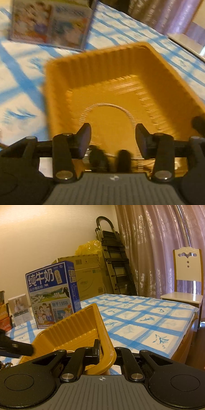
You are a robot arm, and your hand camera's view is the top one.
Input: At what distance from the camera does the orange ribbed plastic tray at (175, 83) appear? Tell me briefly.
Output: Estimated at 0.257 m.
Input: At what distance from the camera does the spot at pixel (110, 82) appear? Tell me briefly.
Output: Estimated at 0.345 m.
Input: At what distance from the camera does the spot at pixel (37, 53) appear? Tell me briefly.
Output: Estimated at 0.391 m.
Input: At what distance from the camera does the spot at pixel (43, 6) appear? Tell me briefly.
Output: Estimated at 0.348 m.
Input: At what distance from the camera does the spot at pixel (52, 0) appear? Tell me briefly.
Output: Estimated at 0.339 m.
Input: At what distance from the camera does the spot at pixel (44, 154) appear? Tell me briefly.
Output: Estimated at 0.091 m.
